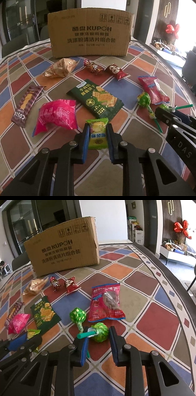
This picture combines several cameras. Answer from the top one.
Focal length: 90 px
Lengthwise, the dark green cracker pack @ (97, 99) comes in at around 8.1 cm.
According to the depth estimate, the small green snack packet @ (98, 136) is 11.1 cm from the camera.
